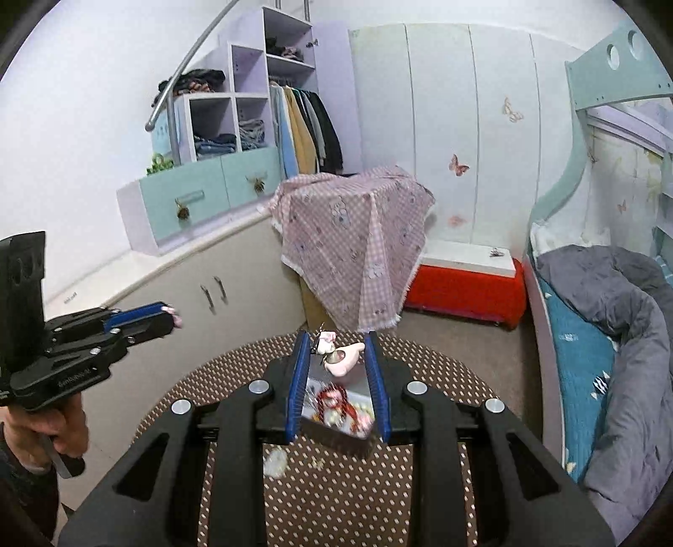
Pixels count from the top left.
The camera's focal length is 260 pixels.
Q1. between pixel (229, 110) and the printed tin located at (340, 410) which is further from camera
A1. Pixel (229, 110)

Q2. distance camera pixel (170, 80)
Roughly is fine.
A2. 63 cm

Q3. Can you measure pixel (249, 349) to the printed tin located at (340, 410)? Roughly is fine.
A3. 22 cm

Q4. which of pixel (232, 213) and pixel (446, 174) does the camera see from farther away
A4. Pixel (446, 174)

